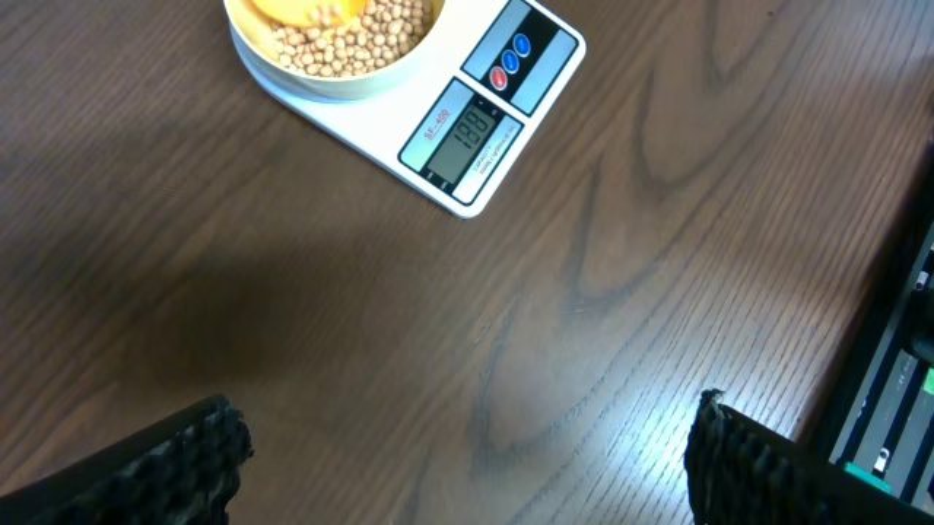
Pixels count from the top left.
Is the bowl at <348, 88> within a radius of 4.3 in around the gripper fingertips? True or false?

False.

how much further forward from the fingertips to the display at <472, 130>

Around 9.4 in.

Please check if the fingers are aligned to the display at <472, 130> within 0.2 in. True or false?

False.

